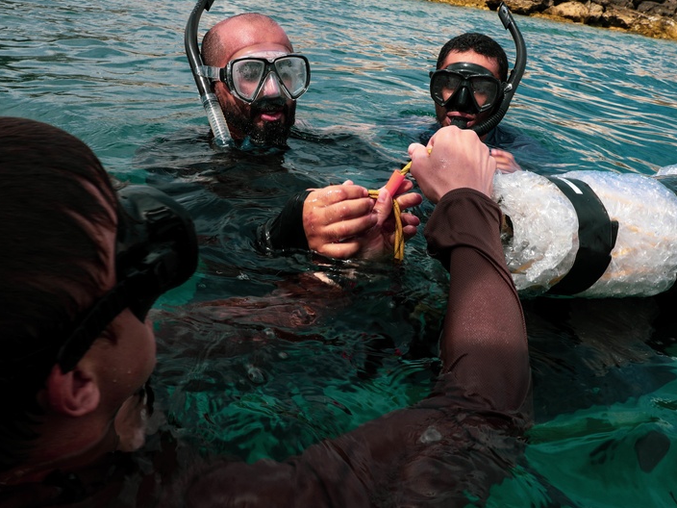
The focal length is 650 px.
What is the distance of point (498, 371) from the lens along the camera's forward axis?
1823 millimetres

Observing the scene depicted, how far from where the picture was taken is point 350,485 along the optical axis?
155 cm

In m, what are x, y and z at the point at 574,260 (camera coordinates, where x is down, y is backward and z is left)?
(0.02, -2.39, -0.85)

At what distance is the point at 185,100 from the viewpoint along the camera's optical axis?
254 inches

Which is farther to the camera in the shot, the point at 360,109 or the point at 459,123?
the point at 360,109

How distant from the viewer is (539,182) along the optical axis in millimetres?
2443

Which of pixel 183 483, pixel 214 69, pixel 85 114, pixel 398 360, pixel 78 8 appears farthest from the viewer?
pixel 78 8

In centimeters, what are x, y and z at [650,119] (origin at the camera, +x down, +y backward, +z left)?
(-164, -818, -382)

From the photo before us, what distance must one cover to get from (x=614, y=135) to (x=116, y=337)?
6.90 meters

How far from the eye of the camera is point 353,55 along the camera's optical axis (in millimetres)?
9798

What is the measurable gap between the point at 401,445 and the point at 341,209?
105 cm

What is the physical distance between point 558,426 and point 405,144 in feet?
12.4

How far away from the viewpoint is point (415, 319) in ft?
8.72

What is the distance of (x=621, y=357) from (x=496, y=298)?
0.91m

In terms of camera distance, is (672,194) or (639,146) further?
(639,146)

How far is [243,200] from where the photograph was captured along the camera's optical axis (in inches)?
145

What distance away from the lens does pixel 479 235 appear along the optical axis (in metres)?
2.00

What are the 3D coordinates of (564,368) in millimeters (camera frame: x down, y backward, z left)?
(418, -2417, -828)

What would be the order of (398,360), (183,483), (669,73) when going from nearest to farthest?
(183,483) < (398,360) < (669,73)

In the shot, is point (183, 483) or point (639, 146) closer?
point (183, 483)

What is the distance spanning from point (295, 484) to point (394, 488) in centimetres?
26

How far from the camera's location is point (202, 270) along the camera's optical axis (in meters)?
3.01

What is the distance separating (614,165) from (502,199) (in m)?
4.15
